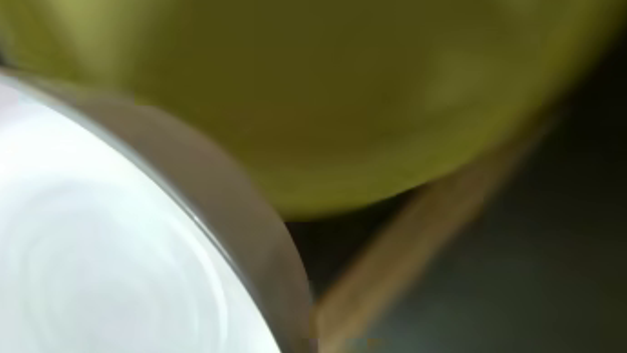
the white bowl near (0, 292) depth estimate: 0.133 m.
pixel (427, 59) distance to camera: 0.171 m.
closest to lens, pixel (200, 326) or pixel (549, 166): Pixel (200, 326).
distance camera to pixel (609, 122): 0.167 m.
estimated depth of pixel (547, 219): 0.172 m.
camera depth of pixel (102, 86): 0.191 m.
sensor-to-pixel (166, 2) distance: 0.186 m.
